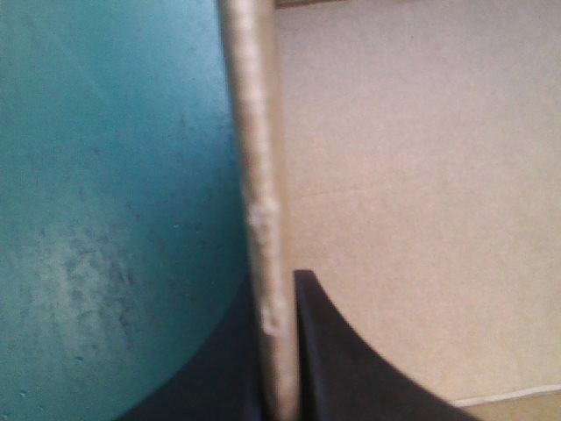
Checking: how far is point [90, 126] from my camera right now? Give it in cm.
about 20.0 cm
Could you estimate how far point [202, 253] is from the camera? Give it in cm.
about 20.5 cm
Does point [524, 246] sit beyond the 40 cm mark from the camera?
no
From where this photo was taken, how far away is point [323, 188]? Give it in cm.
about 20.6 cm
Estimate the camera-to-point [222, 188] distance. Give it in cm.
about 20.2 cm
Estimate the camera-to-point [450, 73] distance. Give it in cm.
about 20.2 cm
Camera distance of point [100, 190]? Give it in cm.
about 20.2 cm
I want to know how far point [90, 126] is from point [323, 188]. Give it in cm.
about 11.1 cm
